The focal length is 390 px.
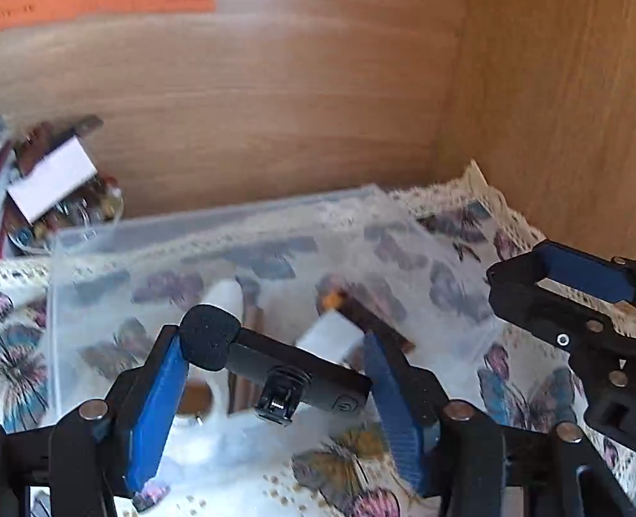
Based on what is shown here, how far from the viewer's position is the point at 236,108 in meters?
0.36

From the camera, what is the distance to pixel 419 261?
37.7cm

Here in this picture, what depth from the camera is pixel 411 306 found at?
1.070 feet

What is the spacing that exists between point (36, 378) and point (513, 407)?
0.34 meters

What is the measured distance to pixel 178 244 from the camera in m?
0.32

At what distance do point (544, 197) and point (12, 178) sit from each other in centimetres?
50.8

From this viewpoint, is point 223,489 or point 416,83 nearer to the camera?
point 223,489

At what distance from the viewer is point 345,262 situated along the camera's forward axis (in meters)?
0.36

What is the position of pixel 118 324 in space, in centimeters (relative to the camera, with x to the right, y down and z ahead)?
(-14.4, 5.0, 25.6)

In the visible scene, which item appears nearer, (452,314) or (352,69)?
(452,314)

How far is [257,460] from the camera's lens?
20.1 centimetres

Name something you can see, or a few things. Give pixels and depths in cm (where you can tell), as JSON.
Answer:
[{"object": "clear plastic box", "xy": [99, 269]}, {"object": "white thermometer", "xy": [227, 299]}, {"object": "white block", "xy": [329, 333], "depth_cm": 24.2}, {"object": "black clip-on microphone", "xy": [296, 378], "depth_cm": 11.2}]

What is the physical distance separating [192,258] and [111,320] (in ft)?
0.30

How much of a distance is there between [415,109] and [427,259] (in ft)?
0.68

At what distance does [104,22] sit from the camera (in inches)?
9.77

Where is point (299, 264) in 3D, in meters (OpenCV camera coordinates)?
(-0.017, 0.006, 0.347)

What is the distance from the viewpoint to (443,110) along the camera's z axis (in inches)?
19.09

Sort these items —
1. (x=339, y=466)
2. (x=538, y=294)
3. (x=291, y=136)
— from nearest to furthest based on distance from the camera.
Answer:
(x=538, y=294), (x=339, y=466), (x=291, y=136)
